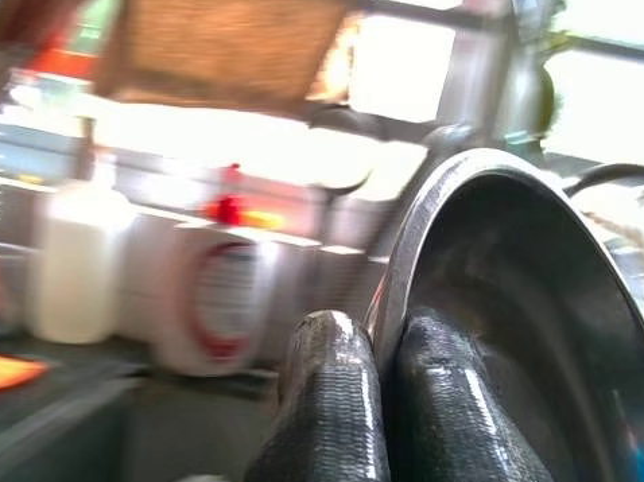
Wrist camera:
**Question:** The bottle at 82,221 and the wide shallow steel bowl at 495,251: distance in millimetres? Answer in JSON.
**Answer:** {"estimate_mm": 402}

